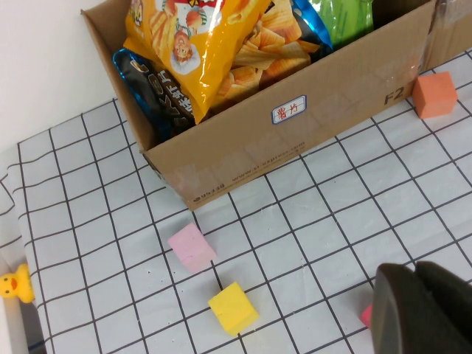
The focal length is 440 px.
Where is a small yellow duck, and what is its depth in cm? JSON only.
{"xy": [15, 284], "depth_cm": 55.1}
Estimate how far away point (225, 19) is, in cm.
38.7
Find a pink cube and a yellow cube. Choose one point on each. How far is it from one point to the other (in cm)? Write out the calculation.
Pink cube: pixel (190, 247), depth: about 47.4 cm
Yellow cube: pixel (234, 313), depth: about 43.6 cm
Offset in the image plane: about 7.5 cm
Depth offset = 47.4 - 43.6 = 3.8 cm
Total distance = sqrt(offset in the image plane^2 + depth offset^2) = sqrt(7.5^2 + 3.8^2) = 8.4 cm
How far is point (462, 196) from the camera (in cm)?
47.7
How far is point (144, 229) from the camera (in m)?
0.535
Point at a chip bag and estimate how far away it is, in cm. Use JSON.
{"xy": [195, 37], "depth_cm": 38.6}
